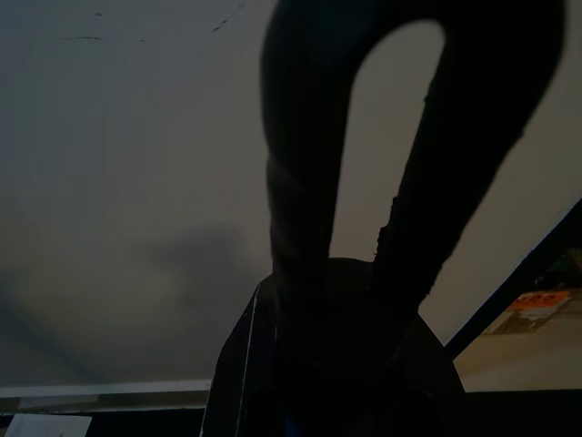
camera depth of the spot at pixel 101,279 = 363 millimeters
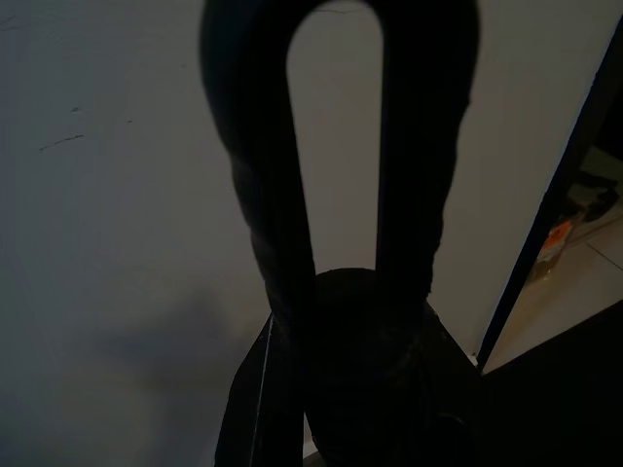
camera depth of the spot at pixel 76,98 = 175 millimeters
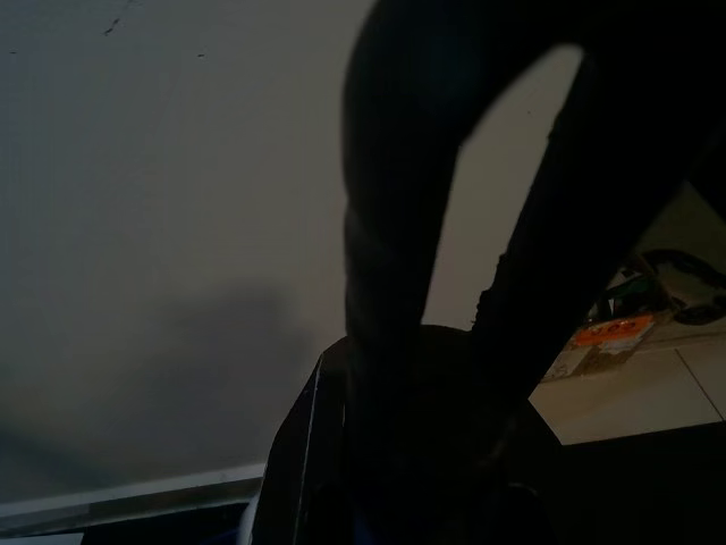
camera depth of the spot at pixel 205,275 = 305 millimeters
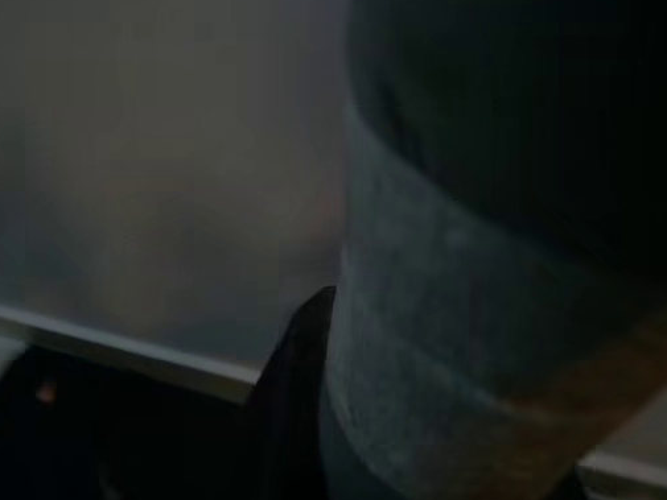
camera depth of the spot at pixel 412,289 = 87 millimeters
